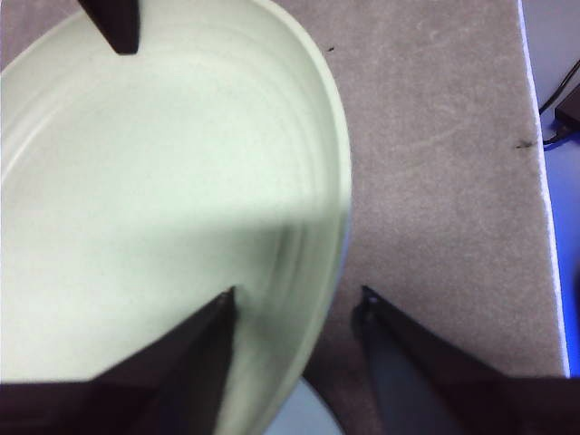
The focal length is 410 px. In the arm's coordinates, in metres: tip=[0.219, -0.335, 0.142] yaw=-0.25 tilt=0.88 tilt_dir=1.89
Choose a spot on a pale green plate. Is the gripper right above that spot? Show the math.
Pale green plate: pixel (176, 172)
Going straight down, the gripper lands at: (296, 301)
Gap right in the image ≈ -0.043 m
Gap up in the image ≈ 0.051 m
Image right, in the arm's axes = (cos(yaw), sin(yaw)) = (cos(-0.25), sin(-0.25)) = (0.969, -0.247)
Image up, in the arm's axes = (-sin(yaw), cos(yaw)) = (0.247, 0.969)
Move = gap right * image right + gap up * image up = -0.043 * (0.969, -0.247) + 0.051 * (0.247, 0.969) = (-0.029, 0.060) m
Target = tip + move = (0.219, -0.335) + (-0.029, 0.060) = (0.190, -0.275) m
Length of the move = sqrt((-0.029)^2 + 0.060^2) = 0.067 m
Lined up (within 0.02 m)? 0.067 >= 0.02, so no
